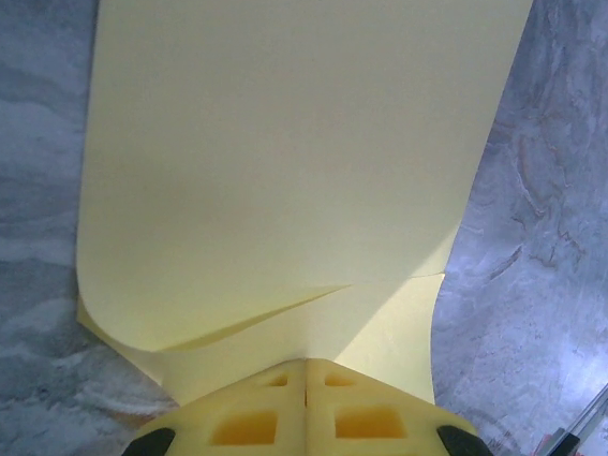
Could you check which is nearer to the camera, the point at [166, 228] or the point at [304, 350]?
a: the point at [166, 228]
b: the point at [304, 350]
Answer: a
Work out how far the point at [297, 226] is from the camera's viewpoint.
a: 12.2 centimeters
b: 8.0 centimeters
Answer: b
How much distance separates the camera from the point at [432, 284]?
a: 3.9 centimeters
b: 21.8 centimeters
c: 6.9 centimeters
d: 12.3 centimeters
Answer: d
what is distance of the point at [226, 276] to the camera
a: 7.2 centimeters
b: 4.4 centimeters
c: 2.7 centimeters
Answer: a
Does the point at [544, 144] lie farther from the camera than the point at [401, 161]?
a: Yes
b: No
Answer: a
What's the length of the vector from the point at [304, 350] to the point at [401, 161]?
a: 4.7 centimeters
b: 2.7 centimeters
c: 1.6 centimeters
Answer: a
